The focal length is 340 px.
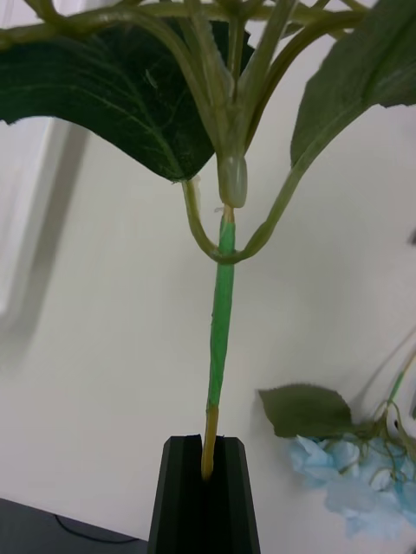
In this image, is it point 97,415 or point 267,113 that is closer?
point 267,113

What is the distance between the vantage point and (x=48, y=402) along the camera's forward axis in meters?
0.35

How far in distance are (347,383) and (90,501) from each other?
0.31 meters

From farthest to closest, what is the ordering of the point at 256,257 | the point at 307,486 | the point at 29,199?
the point at 307,486 > the point at 256,257 > the point at 29,199

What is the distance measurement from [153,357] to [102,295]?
81 millimetres

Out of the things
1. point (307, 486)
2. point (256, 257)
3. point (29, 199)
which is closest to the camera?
point (29, 199)

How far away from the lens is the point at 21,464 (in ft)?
1.20

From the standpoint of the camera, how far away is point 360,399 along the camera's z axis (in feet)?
1.16

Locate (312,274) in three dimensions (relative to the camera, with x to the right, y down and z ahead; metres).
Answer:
(0.104, -0.002, 0.332)

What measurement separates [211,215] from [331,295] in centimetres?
14.2

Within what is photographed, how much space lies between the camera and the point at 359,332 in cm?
34.2

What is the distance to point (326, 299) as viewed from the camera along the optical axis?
0.34 meters

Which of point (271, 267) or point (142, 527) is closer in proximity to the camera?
point (271, 267)

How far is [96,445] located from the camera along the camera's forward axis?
1.186 ft

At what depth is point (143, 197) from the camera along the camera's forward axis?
0.32 meters

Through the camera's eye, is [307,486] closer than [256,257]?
No

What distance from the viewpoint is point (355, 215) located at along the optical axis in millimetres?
322

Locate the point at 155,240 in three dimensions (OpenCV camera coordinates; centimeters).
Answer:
(-4.8, -3.5, 32.5)

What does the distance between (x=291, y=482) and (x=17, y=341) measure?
12.92 inches

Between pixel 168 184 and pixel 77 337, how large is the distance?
17.6 cm

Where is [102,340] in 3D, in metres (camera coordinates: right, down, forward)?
(-0.104, 0.064, 0.342)

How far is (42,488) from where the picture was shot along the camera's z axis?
37.1cm

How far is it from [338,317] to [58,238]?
285 millimetres
